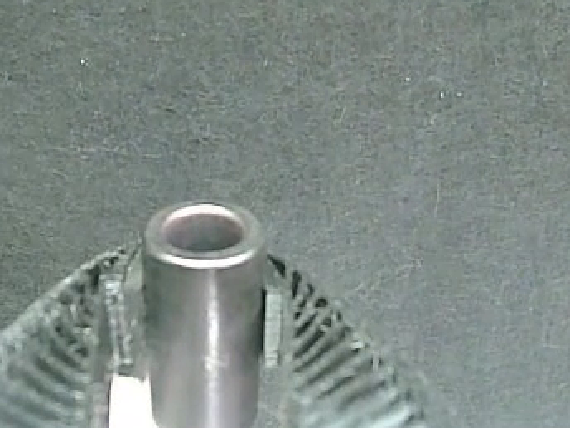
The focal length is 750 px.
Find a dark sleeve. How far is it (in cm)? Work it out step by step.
Pixel: (204, 314)
Edge pixels: (146, 323), (264, 323)
Size in the image = 264 − 146 = 118 px
Actual size ≈ 1.9 cm
Distance from the camera = focal length × actual size / size in the image = 750 × 1.9 / 118 = 12.1 cm
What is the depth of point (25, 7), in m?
0.219
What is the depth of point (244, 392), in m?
0.128
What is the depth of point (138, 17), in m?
0.222
